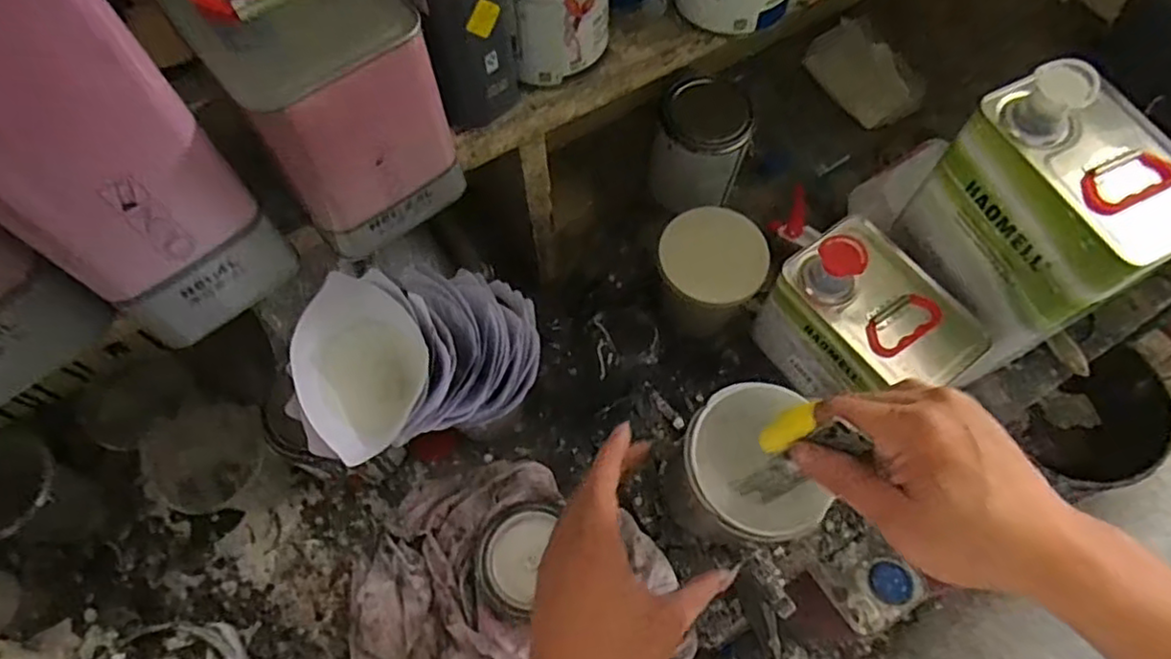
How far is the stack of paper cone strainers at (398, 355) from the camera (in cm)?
57.6
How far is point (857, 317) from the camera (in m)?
0.589
